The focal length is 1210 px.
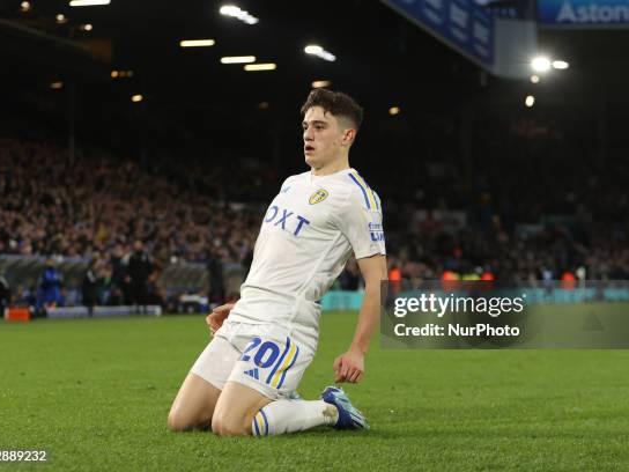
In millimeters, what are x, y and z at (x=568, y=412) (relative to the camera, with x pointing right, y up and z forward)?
(1864, -1295, 8848)

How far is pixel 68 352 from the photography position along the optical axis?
1632 cm

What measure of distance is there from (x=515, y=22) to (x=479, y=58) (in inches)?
127

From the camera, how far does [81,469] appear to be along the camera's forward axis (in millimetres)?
5690

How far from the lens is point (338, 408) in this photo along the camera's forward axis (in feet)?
23.8

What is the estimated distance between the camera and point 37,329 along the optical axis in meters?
23.0

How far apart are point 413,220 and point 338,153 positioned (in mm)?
46605

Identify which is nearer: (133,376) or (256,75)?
(133,376)

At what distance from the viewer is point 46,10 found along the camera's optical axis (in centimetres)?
3258

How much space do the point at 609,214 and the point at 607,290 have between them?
25.1m

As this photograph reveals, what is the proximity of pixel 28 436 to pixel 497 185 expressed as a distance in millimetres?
51906

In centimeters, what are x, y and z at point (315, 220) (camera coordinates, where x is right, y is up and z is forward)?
(0, 9, 709)

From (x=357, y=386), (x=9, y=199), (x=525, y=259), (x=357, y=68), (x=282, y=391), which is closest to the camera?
(x=282, y=391)

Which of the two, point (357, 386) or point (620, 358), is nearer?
point (357, 386)

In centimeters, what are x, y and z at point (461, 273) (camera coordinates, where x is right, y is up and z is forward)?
(585, -149, 4780)

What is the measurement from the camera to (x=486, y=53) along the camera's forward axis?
36084 mm

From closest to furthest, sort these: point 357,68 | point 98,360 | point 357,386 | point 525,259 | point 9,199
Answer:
point 357,386
point 98,360
point 9,199
point 357,68
point 525,259

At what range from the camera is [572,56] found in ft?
146

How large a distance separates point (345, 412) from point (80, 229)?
86.3 feet

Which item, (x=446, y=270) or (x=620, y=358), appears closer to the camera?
(x=620, y=358)

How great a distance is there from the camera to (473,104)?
53518 millimetres

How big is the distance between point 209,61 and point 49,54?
27.0 ft

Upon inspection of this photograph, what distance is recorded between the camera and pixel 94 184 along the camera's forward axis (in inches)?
1490
